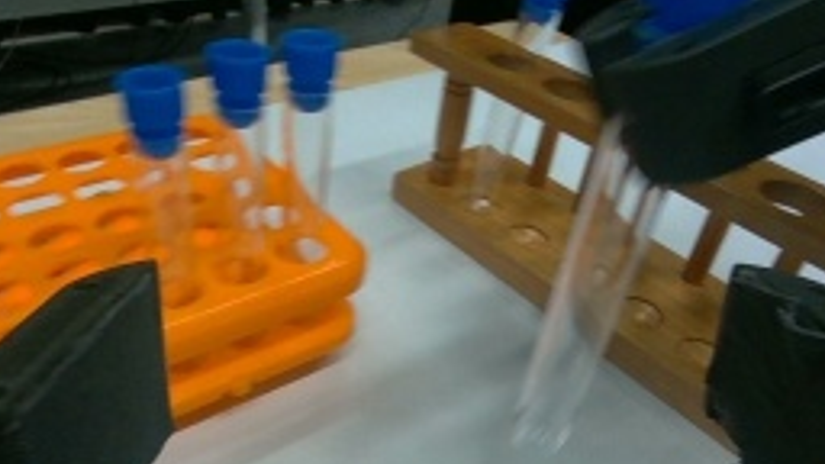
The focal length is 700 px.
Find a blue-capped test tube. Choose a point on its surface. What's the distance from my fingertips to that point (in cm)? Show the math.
Where the fingertips would meet: at (433, 324), depth: about 11.4 cm
Blue-capped test tube: at (153, 82), depth: about 17.4 cm
Forward = object depth - fingertip depth = 17.4 - 11.4 = 6.0 cm
Right of the fingertips: about -6.5 cm
Down from the fingertips: about -5.6 cm
Distance = sqrt(forward^2 + right^2 + down^2) = sqrt(6.0^2 + (-6.5)^2 + (-5.6)^2) = 10.5 cm
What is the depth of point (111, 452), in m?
0.080
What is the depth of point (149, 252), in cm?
23.0
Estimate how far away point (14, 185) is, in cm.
26.3
